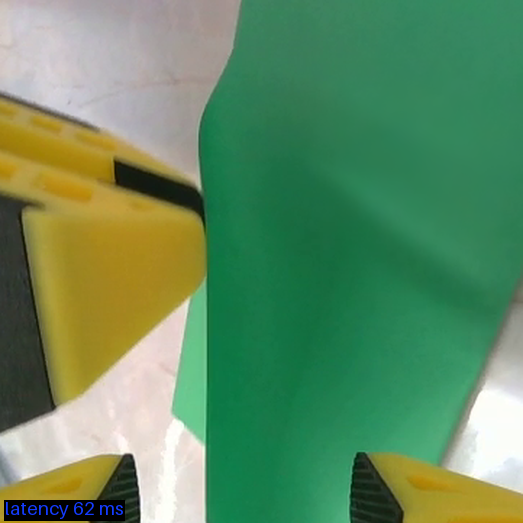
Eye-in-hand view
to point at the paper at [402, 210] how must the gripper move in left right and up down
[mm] right 35, up 29
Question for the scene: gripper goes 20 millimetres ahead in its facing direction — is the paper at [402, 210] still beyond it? Yep.
